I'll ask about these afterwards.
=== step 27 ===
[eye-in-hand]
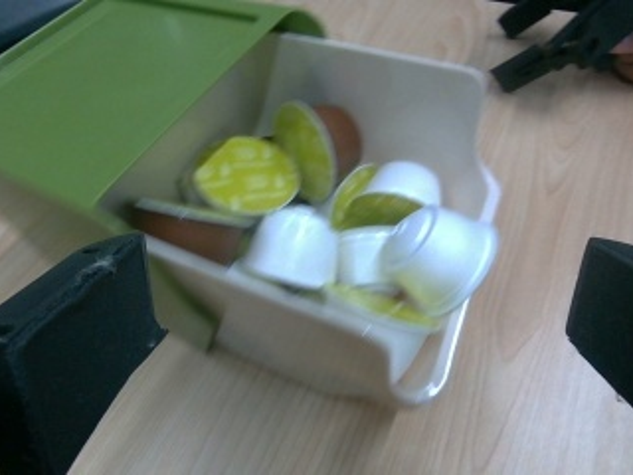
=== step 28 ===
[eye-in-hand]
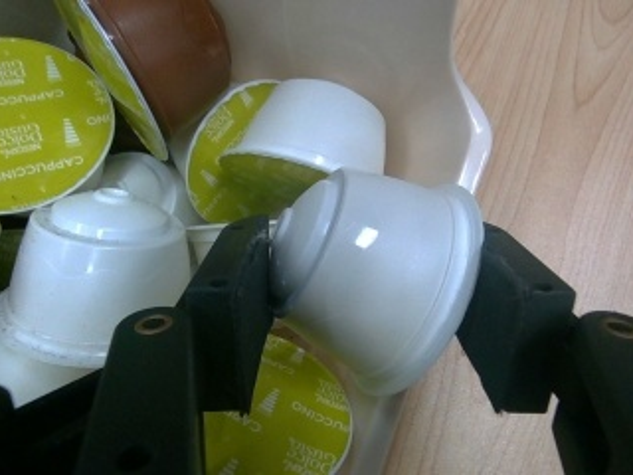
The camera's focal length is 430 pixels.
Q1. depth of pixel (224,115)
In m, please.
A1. 0.129m

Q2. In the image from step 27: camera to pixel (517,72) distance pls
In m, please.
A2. 0.329m

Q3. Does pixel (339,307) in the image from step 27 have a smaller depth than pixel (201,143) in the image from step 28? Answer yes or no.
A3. no

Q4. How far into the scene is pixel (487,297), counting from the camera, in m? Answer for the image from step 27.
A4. 0.249m

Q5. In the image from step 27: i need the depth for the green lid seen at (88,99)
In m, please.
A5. 0.183m

